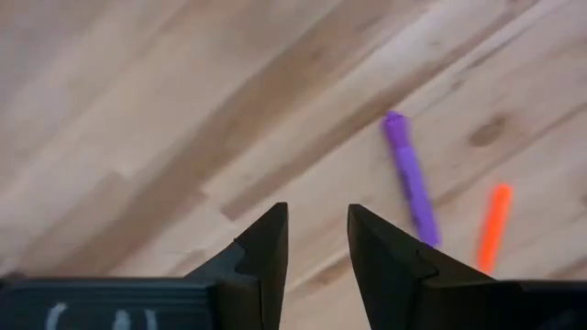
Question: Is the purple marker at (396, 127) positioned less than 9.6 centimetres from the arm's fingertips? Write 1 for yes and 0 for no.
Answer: 0

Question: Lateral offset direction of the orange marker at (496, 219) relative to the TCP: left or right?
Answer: Going by the photo, right.

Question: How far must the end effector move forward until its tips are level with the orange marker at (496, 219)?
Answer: Close to 13.7 centimetres.

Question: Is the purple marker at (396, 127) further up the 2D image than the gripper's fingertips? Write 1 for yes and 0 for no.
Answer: 1.

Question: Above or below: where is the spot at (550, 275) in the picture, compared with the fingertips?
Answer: The spot at (550, 275) appears below the fingertips in the picture.

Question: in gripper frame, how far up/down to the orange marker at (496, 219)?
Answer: Go 7.8 centimetres down.

